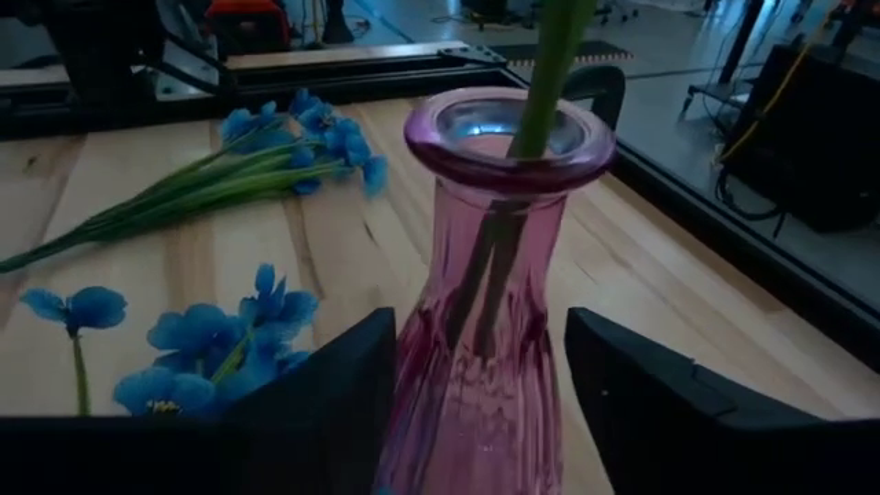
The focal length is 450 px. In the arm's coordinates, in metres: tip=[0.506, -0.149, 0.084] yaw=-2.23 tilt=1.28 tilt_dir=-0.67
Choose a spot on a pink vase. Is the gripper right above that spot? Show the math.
Pink vase: at (491, 288)
Spot straight below the gripper: below the image
Error right in the image ~ -0.002 m
Error up in the image ~ -0.013 m (measured in the arm's xy plane; from this camera angle, the point appears above the landing spot)
Image right, in the arm's axes = (cos(yaw), sin(yaw)) = (cos(-2.23), sin(-2.23)) = (-0.612, -0.790)
Image up, in the arm's axes = (-sin(yaw), cos(yaw)) = (0.790, -0.612)
Move = error right * image right + error up * image up = -0.002 * (-0.612, -0.790) + (-0.013) * (0.790, -0.612) = (-0.009, 0.010) m
New position = tip + move = (0.506, -0.149) + (-0.009, 0.010) = (0.497, -0.139) m
Length of the move = sqrt((-0.009)**2 + 0.010**2) = 0.013 m
Lined up (within 0.02 m)? 0.013 < 0.02, so yes
